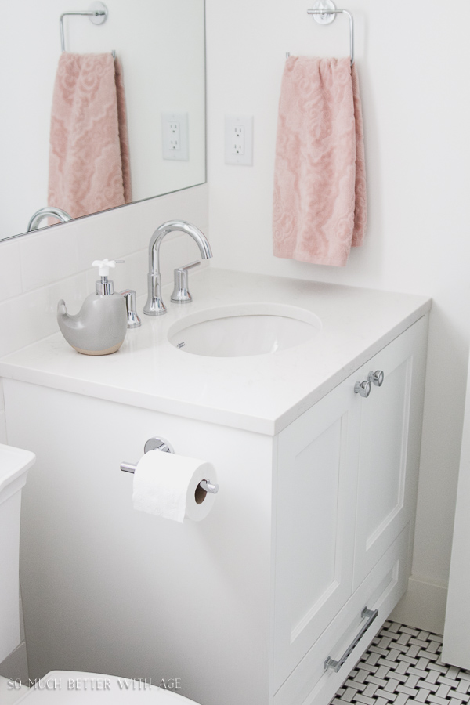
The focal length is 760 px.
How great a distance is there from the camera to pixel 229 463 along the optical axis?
124 centimetres

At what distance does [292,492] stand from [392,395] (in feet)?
1.59

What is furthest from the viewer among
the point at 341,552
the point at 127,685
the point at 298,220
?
the point at 298,220

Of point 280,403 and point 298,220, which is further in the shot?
point 298,220

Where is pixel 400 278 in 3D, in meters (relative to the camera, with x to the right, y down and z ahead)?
(0.40, -0.18, 1.83)

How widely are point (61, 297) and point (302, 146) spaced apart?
26.3 inches

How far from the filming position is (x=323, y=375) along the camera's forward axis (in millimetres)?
1340

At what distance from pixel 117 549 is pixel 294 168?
0.96m

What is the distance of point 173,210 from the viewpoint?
1.88 m

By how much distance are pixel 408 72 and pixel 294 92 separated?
26cm

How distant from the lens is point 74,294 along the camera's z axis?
1.59 m

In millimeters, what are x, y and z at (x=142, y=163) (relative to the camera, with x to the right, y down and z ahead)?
(-215, -438, 1766)

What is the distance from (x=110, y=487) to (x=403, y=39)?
1145 millimetres

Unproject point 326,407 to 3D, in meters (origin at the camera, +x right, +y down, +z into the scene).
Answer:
(0.16, 0.10, 1.36)

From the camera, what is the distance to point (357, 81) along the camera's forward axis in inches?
67.5

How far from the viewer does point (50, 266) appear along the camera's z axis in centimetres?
152

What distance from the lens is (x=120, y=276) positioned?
5.67 feet

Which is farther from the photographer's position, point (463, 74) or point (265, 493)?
point (463, 74)

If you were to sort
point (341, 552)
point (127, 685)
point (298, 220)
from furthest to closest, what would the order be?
1. point (298, 220)
2. point (341, 552)
3. point (127, 685)

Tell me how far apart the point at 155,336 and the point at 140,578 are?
1.55 ft

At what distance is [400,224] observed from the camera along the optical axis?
180cm

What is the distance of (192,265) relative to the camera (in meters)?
1.72

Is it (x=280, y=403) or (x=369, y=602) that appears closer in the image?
(x=280, y=403)
